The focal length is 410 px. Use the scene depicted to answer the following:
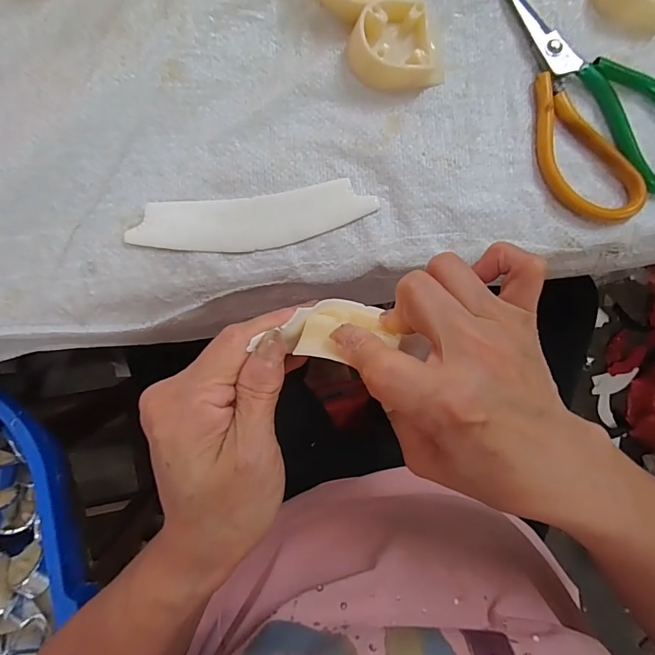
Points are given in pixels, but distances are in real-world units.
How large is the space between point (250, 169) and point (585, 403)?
3.422ft

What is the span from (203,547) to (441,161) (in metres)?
0.252

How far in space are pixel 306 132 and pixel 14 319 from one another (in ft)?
0.719

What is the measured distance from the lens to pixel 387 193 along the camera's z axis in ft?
0.870

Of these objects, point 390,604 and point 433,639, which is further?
point 390,604

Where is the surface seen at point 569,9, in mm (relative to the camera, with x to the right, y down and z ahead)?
(167, -219, 266)

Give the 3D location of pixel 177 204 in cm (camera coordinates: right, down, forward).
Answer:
(-9.5, -7.8, 25.8)

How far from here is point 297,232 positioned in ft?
0.861

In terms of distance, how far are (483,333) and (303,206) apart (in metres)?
0.148

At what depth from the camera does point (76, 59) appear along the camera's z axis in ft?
0.823

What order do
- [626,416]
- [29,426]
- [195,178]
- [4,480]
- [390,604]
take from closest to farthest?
[390,604]
[195,178]
[29,426]
[4,480]
[626,416]

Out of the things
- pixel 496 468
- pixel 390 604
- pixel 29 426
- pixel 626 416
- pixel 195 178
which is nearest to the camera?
pixel 496 468

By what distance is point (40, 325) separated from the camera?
0.262 metres

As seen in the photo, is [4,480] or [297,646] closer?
[297,646]

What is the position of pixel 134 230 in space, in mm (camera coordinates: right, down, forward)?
(-121, -62, 258)

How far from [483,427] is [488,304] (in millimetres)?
54

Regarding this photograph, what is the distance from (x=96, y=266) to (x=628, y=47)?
388 mm

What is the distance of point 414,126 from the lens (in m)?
0.265

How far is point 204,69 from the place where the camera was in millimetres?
257

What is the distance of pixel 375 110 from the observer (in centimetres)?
26.6

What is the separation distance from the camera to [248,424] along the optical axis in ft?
0.552

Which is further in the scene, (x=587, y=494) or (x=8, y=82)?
(x=8, y=82)

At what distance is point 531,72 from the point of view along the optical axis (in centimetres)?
26.6
